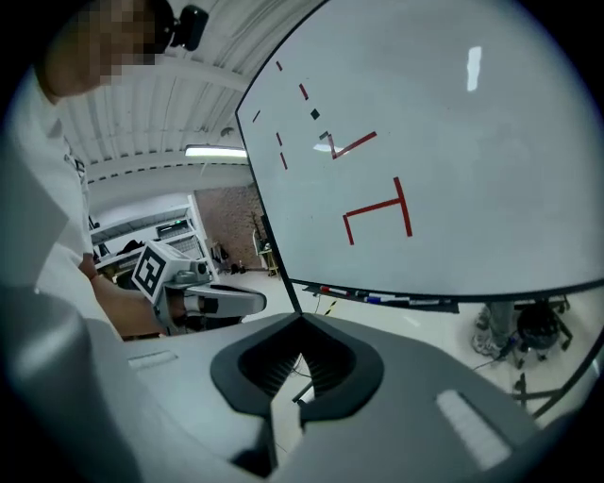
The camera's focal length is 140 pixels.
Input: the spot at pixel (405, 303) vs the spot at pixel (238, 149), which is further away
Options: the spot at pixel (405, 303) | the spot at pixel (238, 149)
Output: the spot at pixel (238, 149)
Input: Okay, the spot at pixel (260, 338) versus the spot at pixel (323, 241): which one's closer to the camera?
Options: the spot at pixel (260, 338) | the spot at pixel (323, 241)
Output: the spot at pixel (260, 338)
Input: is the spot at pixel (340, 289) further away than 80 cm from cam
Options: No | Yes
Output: No
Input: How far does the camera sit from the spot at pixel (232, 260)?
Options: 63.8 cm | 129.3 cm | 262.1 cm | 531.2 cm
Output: 531.2 cm
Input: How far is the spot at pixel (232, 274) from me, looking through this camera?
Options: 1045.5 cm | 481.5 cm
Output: 481.5 cm
